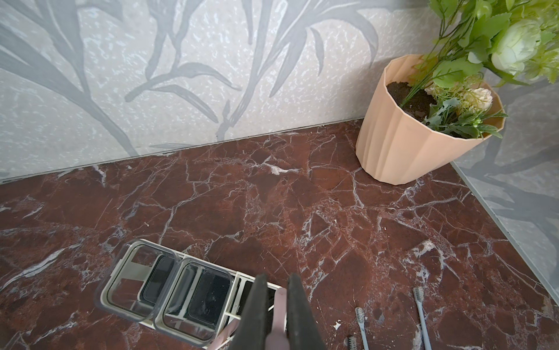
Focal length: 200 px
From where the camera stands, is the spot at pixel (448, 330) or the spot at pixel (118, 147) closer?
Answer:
The spot at pixel (448, 330).
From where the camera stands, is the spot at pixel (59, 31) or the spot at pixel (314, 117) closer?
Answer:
The spot at pixel (59, 31).
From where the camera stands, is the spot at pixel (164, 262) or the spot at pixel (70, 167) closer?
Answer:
The spot at pixel (164, 262).
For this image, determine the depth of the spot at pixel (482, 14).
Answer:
253mm.
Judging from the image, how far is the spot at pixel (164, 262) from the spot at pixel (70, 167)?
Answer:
326mm.
